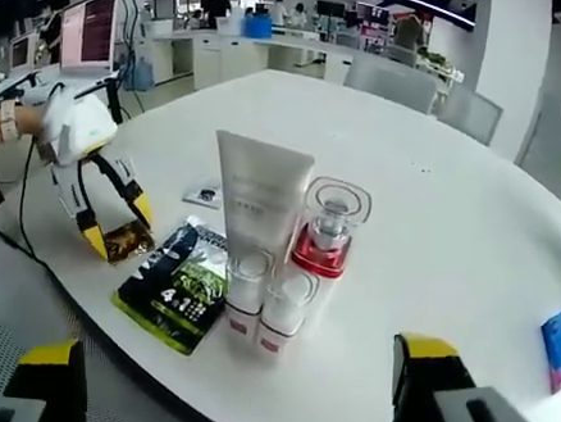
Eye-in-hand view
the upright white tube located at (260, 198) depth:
0.16 m
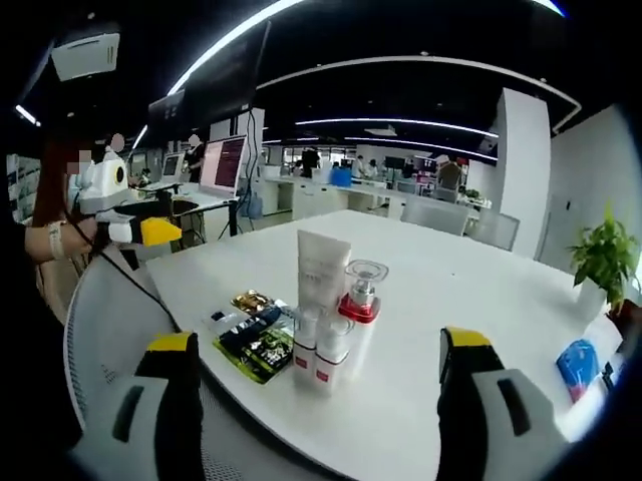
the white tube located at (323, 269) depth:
0.20 m
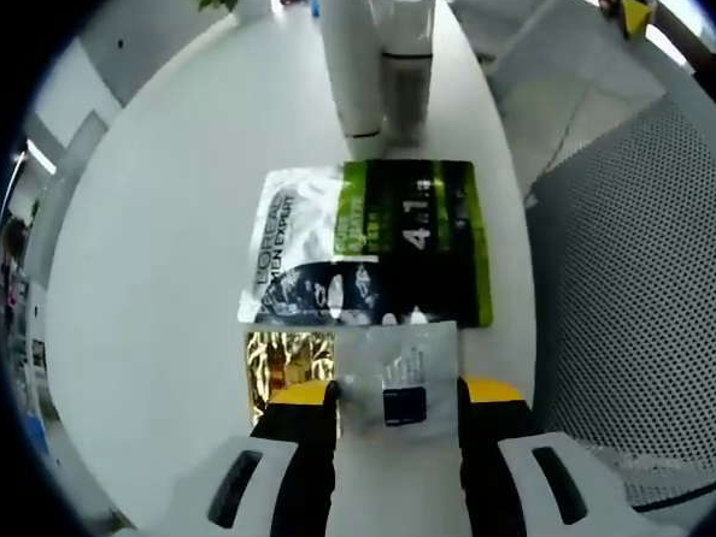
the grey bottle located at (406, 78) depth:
0.11 m
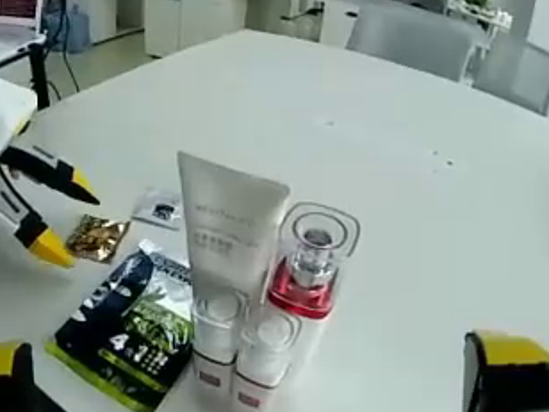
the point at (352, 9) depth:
2.15 m
